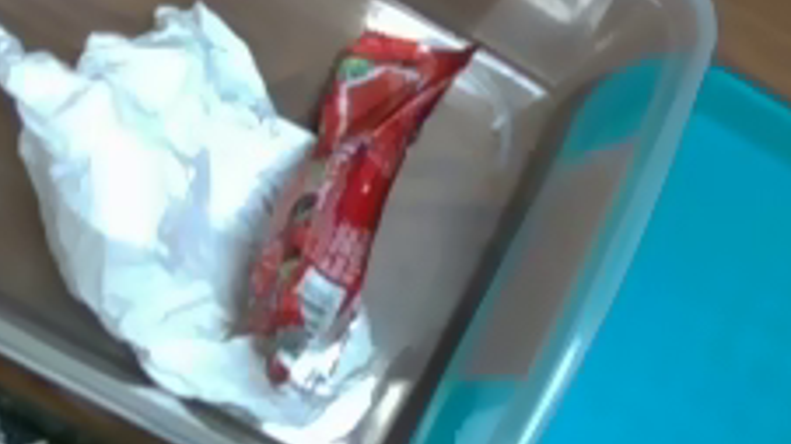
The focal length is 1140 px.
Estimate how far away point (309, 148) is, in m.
0.38
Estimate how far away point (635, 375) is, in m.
0.41
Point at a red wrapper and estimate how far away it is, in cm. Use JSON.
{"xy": [397, 75], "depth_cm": 39.2}
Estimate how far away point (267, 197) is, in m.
0.36
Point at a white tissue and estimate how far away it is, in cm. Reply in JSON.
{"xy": [162, 148], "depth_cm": 34.6}
